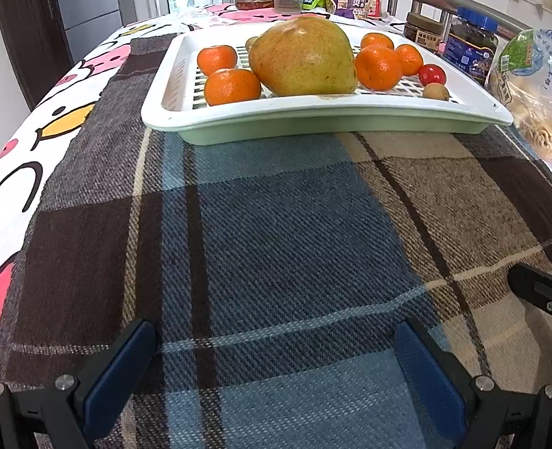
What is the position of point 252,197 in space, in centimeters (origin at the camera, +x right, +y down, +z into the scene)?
(-1.3, -1.5, 15.6)

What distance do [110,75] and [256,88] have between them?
0.956 ft

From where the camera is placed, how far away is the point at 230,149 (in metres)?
0.183

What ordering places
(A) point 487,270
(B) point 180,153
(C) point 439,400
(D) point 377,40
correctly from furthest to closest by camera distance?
(D) point 377,40 → (B) point 180,153 → (A) point 487,270 → (C) point 439,400

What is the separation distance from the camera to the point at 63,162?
183 millimetres

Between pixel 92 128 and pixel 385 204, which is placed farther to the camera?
pixel 92 128

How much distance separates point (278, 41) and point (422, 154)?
12.8cm

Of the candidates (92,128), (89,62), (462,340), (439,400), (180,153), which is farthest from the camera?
(89,62)

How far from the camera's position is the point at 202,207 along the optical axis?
151 mm

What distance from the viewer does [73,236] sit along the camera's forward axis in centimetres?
13.8

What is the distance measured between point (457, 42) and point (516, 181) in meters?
0.244

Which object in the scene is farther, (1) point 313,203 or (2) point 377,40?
(2) point 377,40

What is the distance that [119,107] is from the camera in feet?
0.770

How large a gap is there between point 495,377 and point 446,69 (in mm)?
317

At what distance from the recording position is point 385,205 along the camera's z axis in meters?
0.153

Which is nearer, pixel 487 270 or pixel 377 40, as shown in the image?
pixel 487 270

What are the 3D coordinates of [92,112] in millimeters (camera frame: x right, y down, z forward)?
(-190, -119, 237)

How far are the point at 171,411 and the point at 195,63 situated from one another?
0.316 m

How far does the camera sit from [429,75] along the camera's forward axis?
0.236 meters

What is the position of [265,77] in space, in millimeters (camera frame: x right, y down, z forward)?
(-7, -99, 173)

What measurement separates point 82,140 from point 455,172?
11.91 inches

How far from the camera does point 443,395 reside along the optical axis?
0.205 ft

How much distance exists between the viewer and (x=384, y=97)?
0.537 ft
